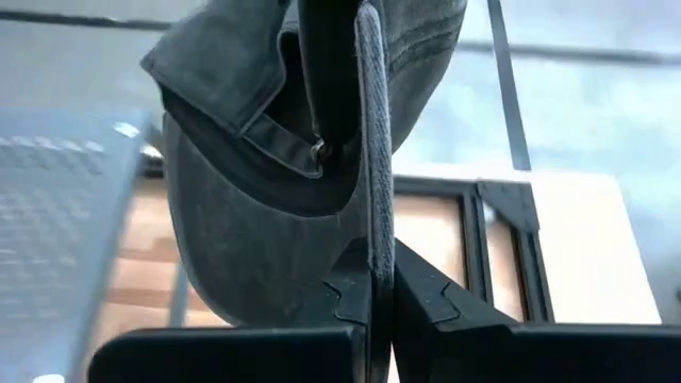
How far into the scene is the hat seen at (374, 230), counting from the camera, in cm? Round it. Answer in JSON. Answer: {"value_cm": 8}
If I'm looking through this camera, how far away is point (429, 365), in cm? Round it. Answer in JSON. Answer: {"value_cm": 6}
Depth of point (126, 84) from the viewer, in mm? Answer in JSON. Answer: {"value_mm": 1595}
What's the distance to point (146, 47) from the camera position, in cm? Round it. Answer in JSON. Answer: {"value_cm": 171}
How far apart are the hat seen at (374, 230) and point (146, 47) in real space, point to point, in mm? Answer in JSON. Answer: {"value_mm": 2058}
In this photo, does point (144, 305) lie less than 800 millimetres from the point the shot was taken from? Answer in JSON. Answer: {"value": true}
